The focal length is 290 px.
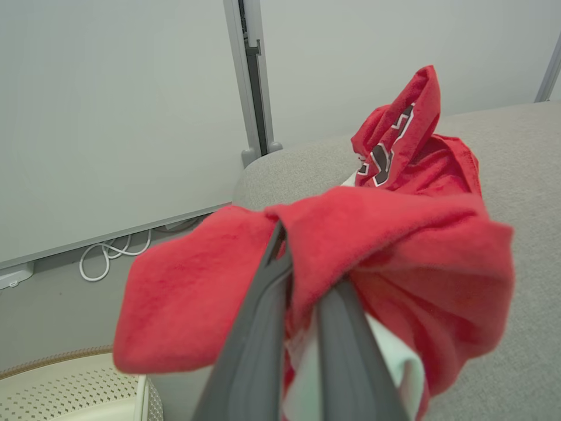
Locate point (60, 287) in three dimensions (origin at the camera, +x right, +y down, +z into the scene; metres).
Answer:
(-0.586, 0.205, 0.788)

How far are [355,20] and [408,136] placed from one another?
1.897ft

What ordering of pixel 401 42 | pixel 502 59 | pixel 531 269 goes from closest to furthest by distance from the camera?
pixel 531 269 → pixel 401 42 → pixel 502 59

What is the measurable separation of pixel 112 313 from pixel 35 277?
31.7cm

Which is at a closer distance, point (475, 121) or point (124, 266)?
point (475, 121)

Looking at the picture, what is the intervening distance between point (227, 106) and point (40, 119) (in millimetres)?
395

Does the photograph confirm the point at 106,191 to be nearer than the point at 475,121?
No

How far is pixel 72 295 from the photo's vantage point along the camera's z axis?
2.506 ft

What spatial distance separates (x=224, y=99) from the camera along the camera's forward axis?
2.330 feet

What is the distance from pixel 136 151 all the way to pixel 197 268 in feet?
2.337

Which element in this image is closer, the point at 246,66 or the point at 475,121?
the point at 475,121

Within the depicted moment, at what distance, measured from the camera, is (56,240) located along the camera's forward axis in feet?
2.587

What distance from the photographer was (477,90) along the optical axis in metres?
0.899

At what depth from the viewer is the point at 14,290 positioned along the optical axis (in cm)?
79.5

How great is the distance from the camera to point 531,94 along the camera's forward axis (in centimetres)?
97.1

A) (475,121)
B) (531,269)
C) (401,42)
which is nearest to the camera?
(531,269)

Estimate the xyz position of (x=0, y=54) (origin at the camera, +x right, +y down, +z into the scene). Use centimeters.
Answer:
(-52.9, -29.5, 54.3)

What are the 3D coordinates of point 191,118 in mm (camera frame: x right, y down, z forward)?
(-218, -224, 713)

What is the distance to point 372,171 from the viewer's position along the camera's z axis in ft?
1.043

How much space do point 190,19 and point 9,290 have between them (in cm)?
85.0

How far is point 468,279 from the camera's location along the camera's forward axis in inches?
2.84

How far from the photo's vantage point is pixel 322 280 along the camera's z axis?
0.071m

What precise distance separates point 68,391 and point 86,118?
21.12 inches
